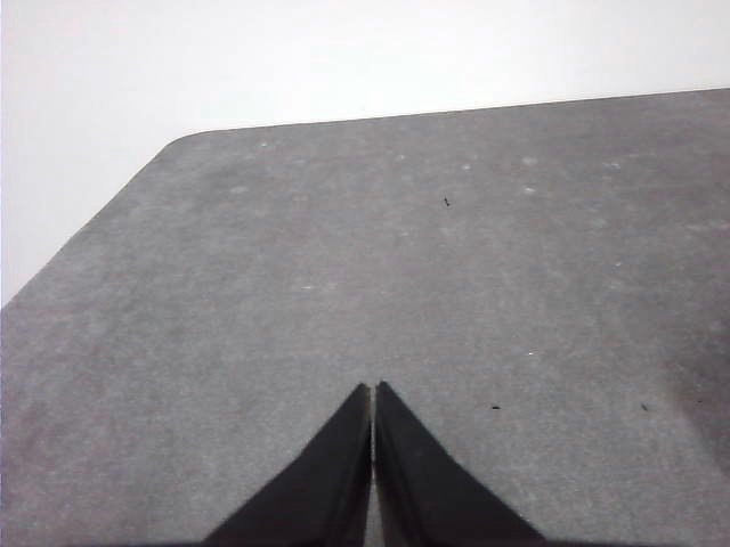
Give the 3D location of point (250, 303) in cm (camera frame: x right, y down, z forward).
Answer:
(-8.7, 2.1, 36.4)

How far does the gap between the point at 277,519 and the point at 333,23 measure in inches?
26.30

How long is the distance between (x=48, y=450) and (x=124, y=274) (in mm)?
174

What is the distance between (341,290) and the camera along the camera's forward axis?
0.368 metres

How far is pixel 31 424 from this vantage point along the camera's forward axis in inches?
11.22

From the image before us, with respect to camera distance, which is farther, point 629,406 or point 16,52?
point 16,52

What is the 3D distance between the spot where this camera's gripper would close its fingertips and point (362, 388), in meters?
0.007

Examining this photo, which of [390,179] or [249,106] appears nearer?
[390,179]

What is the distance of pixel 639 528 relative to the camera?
0.686 ft

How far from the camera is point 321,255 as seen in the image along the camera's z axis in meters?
0.411

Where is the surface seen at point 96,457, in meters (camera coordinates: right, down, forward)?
(-0.140, 0.093, 0.263)

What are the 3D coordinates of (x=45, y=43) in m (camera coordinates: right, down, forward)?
(-0.412, -0.289, 0.649)

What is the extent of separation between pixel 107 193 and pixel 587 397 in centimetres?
71.9

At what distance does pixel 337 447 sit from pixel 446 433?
17.7cm

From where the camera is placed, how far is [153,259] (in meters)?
0.430

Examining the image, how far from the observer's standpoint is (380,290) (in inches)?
14.34

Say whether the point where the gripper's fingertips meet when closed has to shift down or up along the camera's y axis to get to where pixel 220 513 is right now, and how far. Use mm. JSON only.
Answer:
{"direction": "down", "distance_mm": 77}

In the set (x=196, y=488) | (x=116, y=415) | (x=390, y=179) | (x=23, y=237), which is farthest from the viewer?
(x=23, y=237)

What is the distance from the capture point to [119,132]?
2.328 ft

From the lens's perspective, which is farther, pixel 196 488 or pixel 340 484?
pixel 196 488

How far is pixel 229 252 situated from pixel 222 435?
195 millimetres

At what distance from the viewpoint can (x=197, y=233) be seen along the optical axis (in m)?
0.462

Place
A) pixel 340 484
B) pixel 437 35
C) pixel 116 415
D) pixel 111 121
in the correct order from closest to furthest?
pixel 340 484 < pixel 116 415 < pixel 437 35 < pixel 111 121

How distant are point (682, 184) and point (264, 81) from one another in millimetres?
500

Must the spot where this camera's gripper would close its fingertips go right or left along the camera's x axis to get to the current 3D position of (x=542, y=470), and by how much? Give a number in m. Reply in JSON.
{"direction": "right", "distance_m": 0.075}

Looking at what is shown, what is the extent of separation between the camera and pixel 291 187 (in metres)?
0.533

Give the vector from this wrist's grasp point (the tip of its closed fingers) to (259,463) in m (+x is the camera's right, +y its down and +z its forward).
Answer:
(-0.056, 0.062, 0.128)
